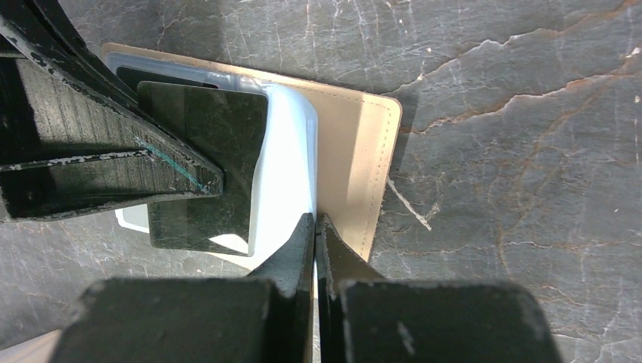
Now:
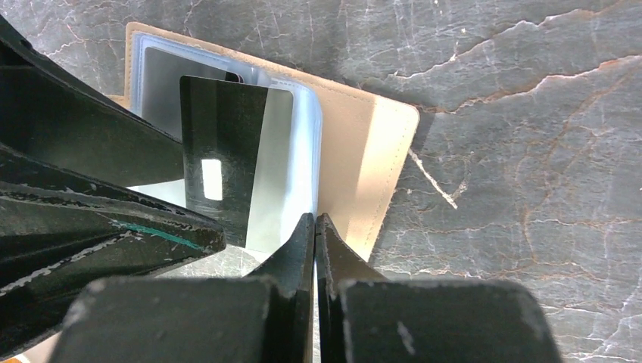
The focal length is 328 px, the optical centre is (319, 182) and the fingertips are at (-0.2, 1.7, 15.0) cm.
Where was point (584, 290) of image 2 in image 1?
[564, 315]
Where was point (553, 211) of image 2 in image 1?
[527, 233]
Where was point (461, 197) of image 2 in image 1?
[434, 219]
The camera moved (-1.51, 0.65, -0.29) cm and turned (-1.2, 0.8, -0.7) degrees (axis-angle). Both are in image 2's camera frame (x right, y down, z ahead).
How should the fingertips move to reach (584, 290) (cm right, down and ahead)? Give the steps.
In image 1: (564, 315)
Lens distortion: small
Corrected for the turn = (564, 315) rotated by (1.2, -0.8, 0.7) degrees = (553, 309)
Parallax in x = 553 - 584 = -31 px
Pixels from centre = 553 - 319 = 234 px
Depth = (focal length * move right - pixels from centre * move ahead) / parallax = (328 * (-1.51) - 234 * (-0.29)) / (-31) = (-495.28 - (-67.86)) / (-31) = -427.42 / (-31) = 13.8 cm
Right of the camera ~ 11.3 cm
Down from the camera ~ 4.6 cm
From the fingertips = (right, down, depth) - fingertips = (11.3, 4.6, 13.8) - (-0.2, 1.7, 15.0) = (11.5, 2.9, -1.2) cm
Is that point where the fingertips would close? no
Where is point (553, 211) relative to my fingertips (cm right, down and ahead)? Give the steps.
In image 1: (527, 233)
Lens distortion: small
Corrected for the turn = (527, 233) rotated by (1.2, -0.8, 0.7) degrees = (519, 228)
Parallax in x = 519 - 553 = -34 px
Pixels from centre = 519 - 319 = 200 px
Depth = (focal length * move right - pixels from centre * move ahead) / parallax = (328 * (-1.51) - 200 * (-0.29)) / (-34) = (-495.28 - (-58)) / (-34) = -437.28 / (-34) = 12.9 cm
Right of the camera = (x - centre x) * depth / focal length = (553 - 319) * 12.9 / 328 = 9.2 cm
Down from the camera = (y - centre y) * depth / focal length = (211 - 182) * 12.9 / 328 = 1.1 cm
From the fingertips = (right, down, depth) - fingertips = (9.2, 1.1, 12.9) - (-0.2, 1.7, 15.0) = (9.4, -0.6, -2.1) cm
Is that point where the fingertips would close? no
